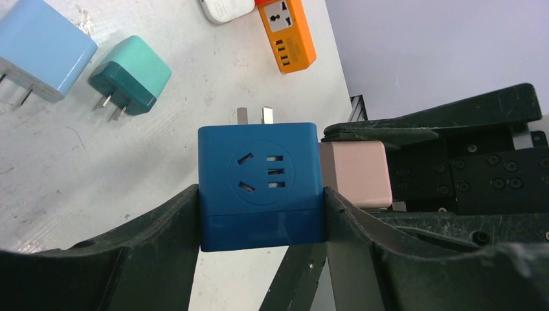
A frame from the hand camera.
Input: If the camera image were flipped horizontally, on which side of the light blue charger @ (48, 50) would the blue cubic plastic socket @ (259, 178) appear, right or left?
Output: Left.
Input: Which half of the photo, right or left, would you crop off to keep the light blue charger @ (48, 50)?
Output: Right.
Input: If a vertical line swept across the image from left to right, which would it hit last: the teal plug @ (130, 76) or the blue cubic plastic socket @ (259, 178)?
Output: The blue cubic plastic socket.
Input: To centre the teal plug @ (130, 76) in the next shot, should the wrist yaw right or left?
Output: Left.
